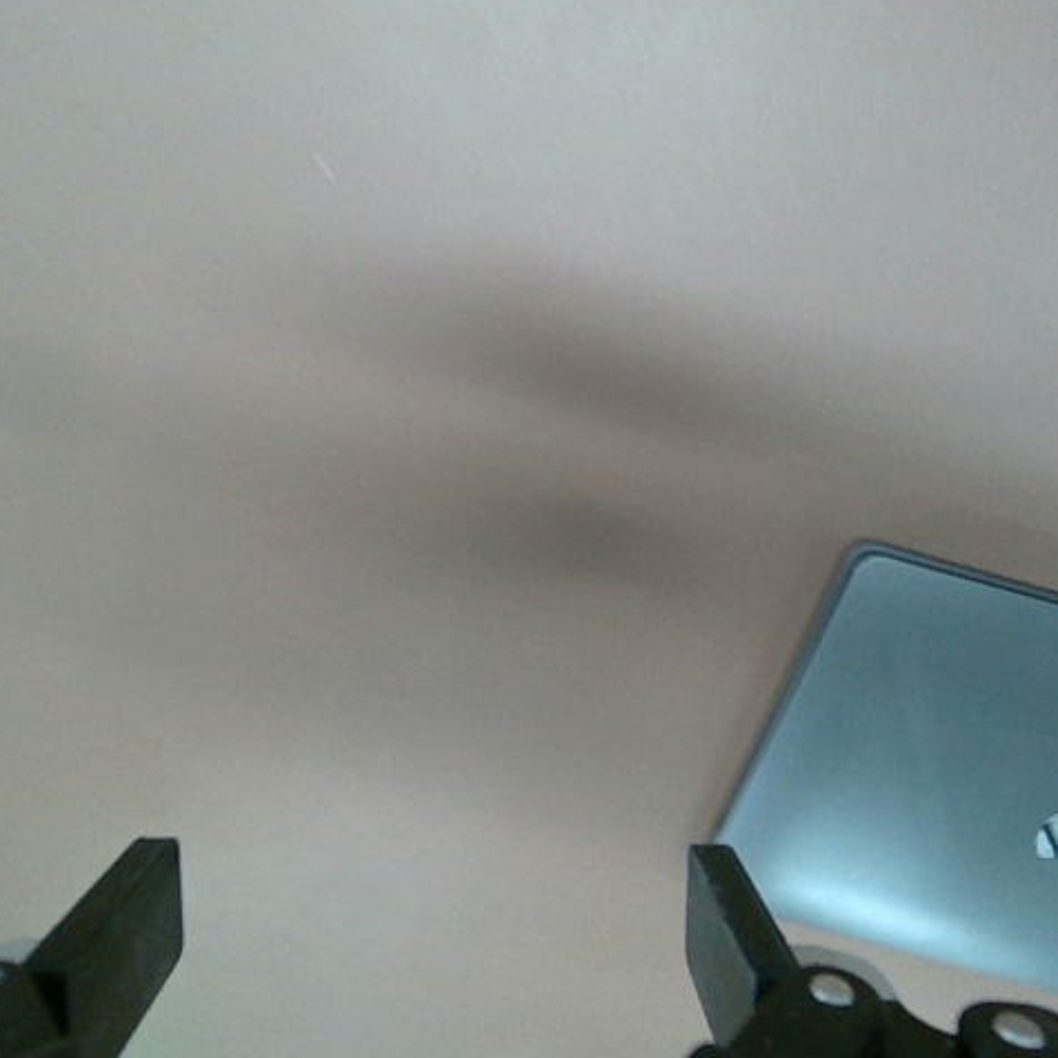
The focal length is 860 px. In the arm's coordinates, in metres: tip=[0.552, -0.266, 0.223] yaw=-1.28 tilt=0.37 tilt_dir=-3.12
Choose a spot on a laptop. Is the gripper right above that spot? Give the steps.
Laptop: pixel (965, 796)
Spot straight below the gripper: (518, 452)
Gap right in the picture ≈ 0.216 m
Gap up in the picture ≈ -0.169 m
Picture right, in the arm's axes = (cos(yaw), sin(yaw)) = (cos(-1.28), sin(-1.28)) = (0.287, -0.958)
Picture up, in the arm's axes = (-sin(yaw), cos(yaw)) = (0.958, 0.287)
Move = gap right · picture right + gap up · picture up = 0.216 · (0.287, -0.958) + (-0.169) · (0.958, 0.287) = (-0.100, -0.255) m
New position = tip + move = (0.552, -0.266) + (-0.100, -0.255) = (0.452, -0.521) m
Length of the move = √((-0.100)² + (-0.255)²) = 0.274 m
Lined up (within 0.02 m)? 0.274 ≥ 0.02, so no
